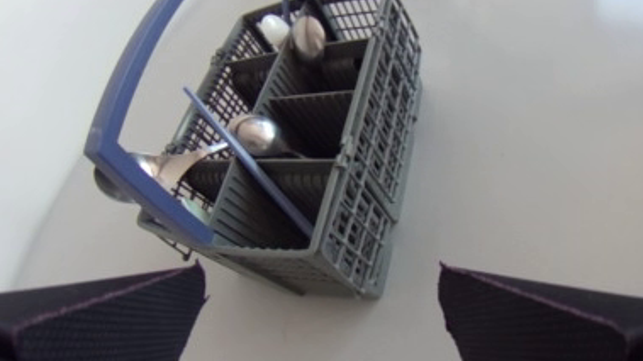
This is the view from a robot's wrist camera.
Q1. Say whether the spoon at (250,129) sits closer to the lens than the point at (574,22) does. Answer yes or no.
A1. yes

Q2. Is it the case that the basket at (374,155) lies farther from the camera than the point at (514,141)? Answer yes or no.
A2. no

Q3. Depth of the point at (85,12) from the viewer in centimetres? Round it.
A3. 57

